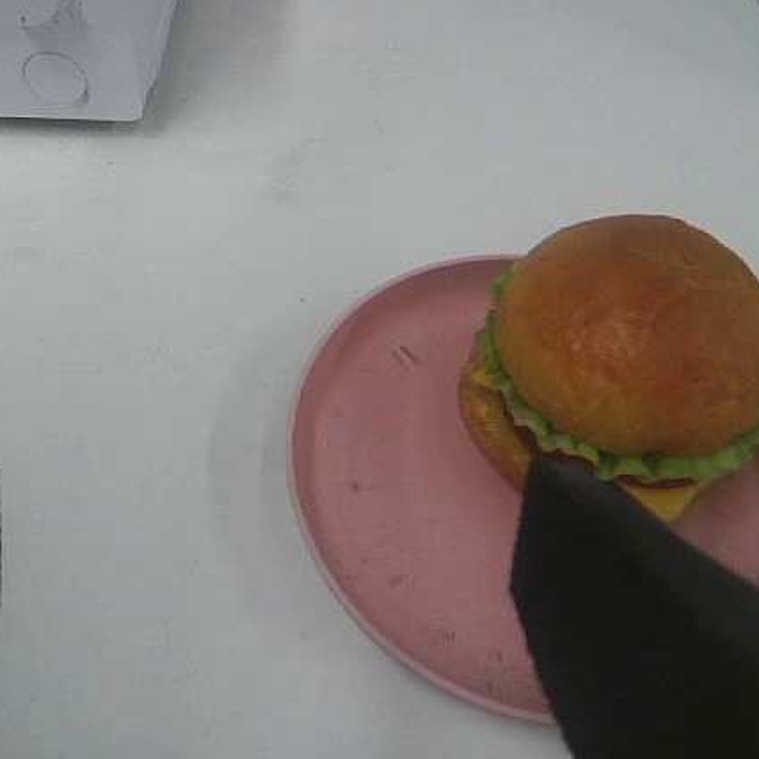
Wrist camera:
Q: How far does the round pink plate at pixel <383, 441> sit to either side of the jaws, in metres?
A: Right by 0.061 metres
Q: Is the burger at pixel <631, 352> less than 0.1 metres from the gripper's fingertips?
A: No
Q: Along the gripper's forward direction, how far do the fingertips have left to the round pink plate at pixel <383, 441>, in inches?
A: Approximately 9.8 inches
